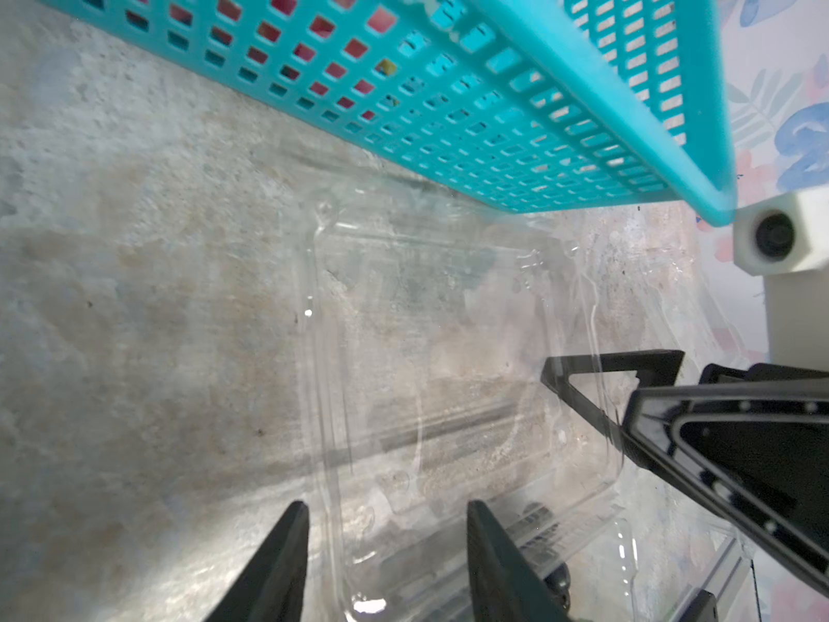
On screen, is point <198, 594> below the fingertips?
yes

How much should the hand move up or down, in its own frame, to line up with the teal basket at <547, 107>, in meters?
up: 0.094 meters

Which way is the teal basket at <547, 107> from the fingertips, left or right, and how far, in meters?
right: 0.050 meters

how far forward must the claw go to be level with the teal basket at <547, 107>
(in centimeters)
6.5 centimeters

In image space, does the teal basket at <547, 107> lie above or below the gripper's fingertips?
above

